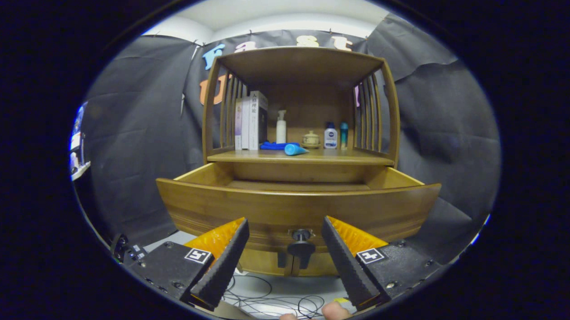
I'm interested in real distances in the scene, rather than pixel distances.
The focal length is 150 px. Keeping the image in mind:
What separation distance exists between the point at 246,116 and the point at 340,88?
48.2 centimetres

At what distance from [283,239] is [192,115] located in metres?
1.175

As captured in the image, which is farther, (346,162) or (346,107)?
(346,107)

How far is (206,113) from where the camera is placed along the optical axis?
34.0 cm

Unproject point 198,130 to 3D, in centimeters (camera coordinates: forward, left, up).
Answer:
(94.3, 66.1, 26.6)

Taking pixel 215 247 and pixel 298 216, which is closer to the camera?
pixel 215 247

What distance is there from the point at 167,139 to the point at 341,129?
3.900 ft

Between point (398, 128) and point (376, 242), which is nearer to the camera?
point (376, 242)

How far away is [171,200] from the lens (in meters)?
0.186

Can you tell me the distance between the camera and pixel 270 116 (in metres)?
0.667

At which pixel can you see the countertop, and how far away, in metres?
(247, 157), 0.365 metres

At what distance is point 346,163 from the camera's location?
1.068ft

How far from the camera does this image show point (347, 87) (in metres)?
0.590

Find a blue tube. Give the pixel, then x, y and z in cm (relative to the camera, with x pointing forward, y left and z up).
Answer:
[295,149], at (38.2, -2.7, 3.2)

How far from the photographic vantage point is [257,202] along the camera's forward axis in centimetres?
16.5

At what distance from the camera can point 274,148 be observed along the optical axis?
0.543m

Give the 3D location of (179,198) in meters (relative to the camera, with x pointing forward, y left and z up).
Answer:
(0.182, 0.173, -0.070)

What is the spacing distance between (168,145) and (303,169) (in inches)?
41.15

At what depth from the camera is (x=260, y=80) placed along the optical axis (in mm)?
569
